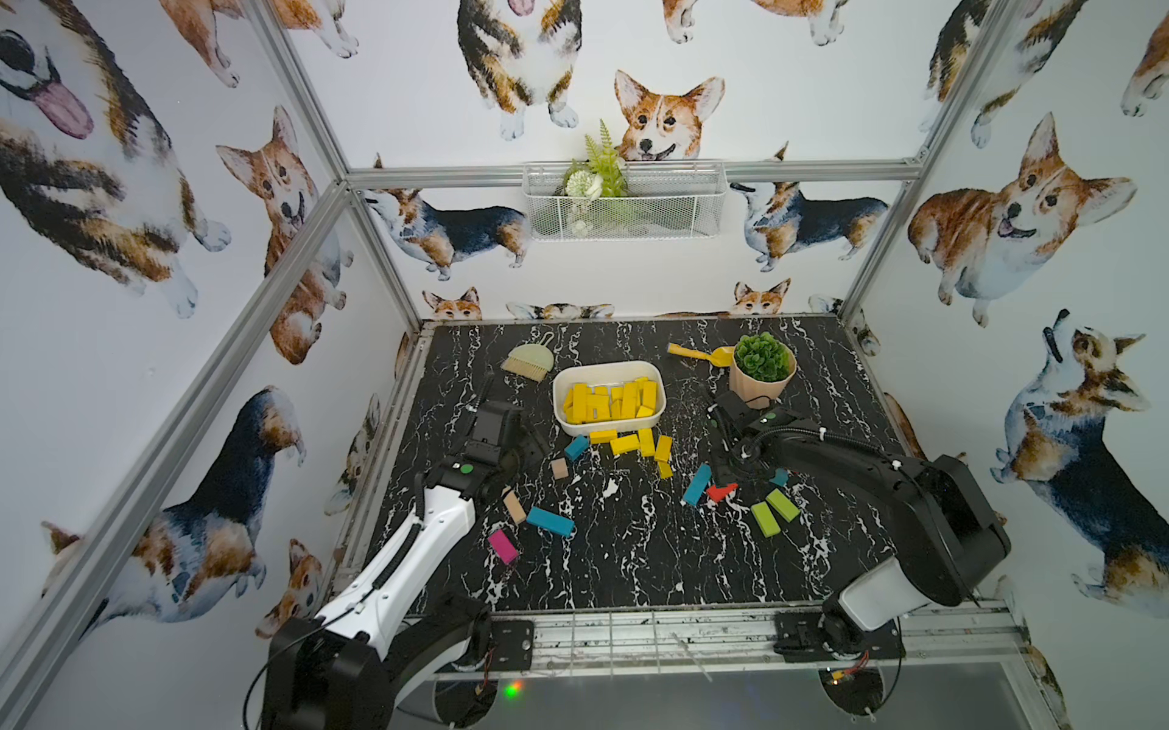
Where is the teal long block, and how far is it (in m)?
(554, 522), 0.879 m
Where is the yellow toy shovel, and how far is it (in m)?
(721, 358), 1.158 m
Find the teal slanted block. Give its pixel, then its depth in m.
(698, 482), 0.938 m
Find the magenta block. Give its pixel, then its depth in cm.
(498, 541), 86.2 cm
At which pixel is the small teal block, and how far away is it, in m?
(578, 446), 0.976 m
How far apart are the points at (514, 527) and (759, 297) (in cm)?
85.3
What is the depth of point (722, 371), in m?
1.130
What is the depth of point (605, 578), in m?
0.826
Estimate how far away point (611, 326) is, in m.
1.235
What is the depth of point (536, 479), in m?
0.949
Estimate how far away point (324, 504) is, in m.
0.877
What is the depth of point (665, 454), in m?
0.975
